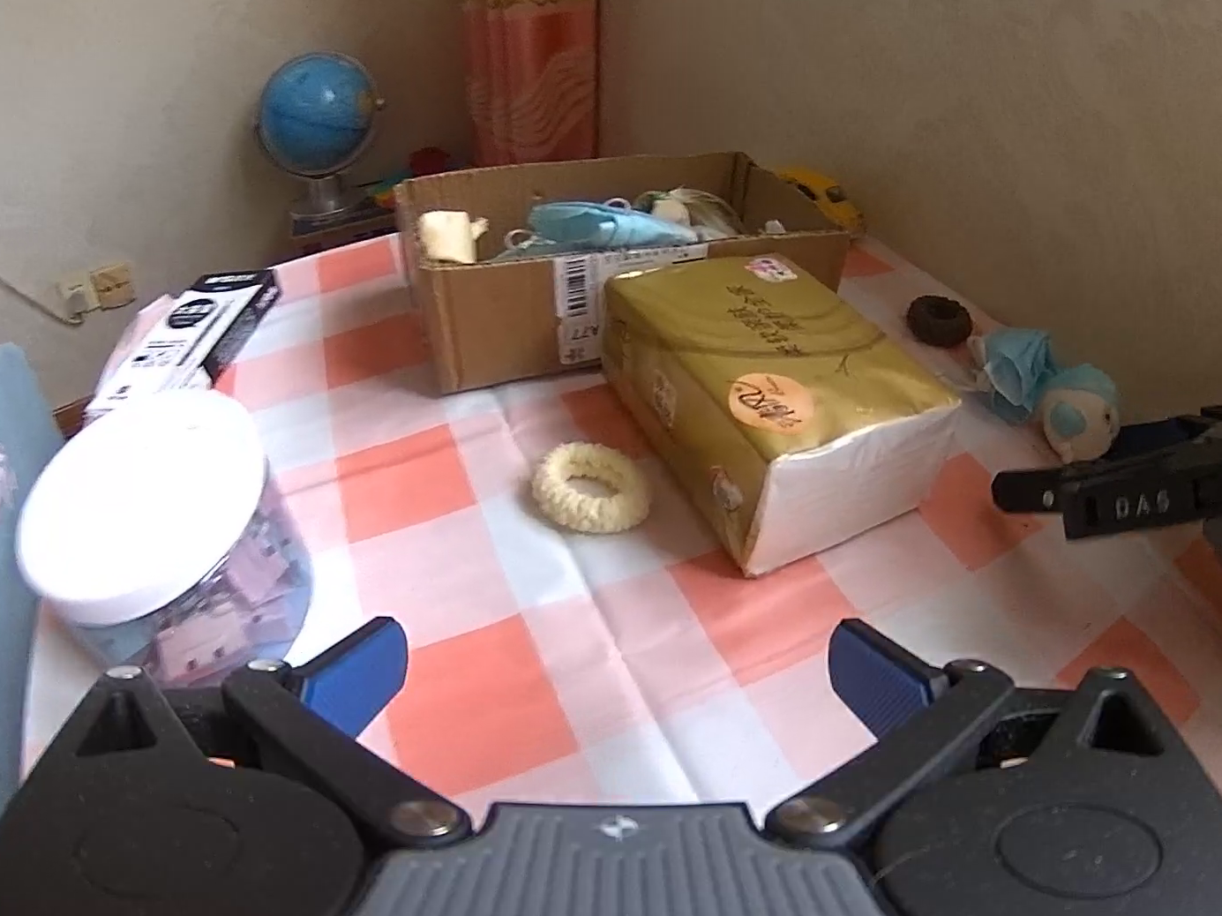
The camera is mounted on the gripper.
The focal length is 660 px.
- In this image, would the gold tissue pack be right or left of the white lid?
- right
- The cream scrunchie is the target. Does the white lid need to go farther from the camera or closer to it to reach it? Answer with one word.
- farther
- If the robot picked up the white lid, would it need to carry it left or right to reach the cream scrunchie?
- right
